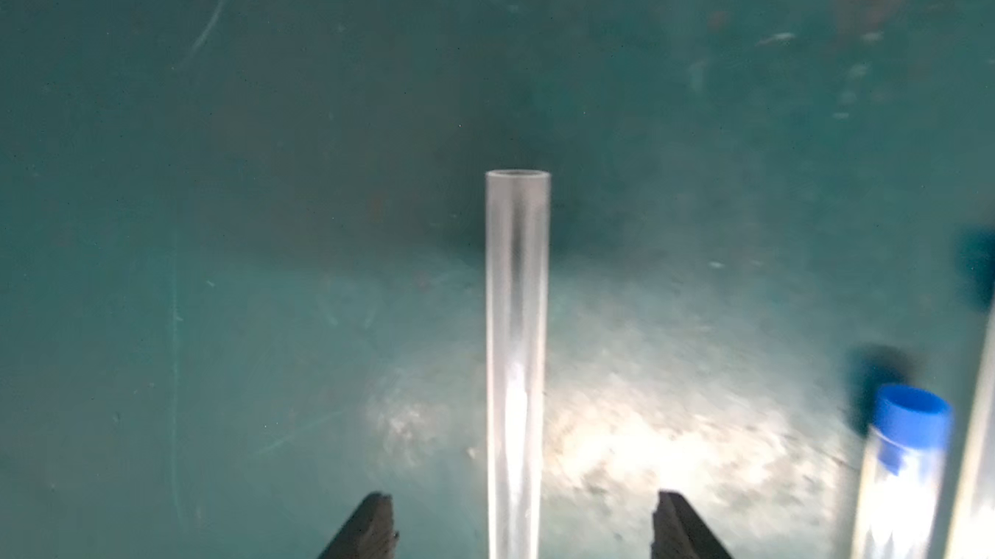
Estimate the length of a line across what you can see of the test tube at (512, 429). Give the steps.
Actual size ~ 1.6 cm
Opposite edges: (487, 429), (542, 429)
Apparent size = 542 - 487 = 55 px
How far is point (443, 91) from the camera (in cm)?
12.2
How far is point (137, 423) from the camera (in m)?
0.14
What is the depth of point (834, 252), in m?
0.13
